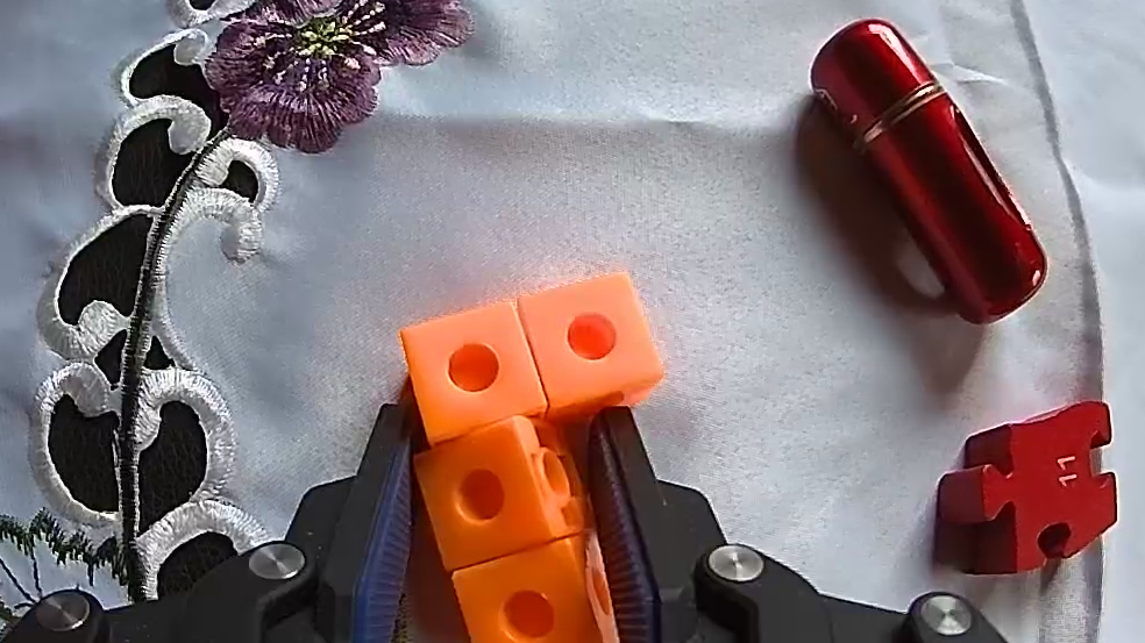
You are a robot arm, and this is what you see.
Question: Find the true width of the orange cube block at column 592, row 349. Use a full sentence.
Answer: The real width of the orange cube block at column 592, row 349 is roughly 2 cm.

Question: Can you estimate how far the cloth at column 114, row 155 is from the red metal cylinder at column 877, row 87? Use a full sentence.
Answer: Measured point to point, the red metal cylinder at column 877, row 87 and the cloth at column 114, row 155 are 17 cm apart.

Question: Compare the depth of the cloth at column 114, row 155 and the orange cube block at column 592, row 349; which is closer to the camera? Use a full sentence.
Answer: Comparing the cloth at column 114, row 155 with the orange cube block at column 592, row 349, the nearer to the camera is the orange cube block.

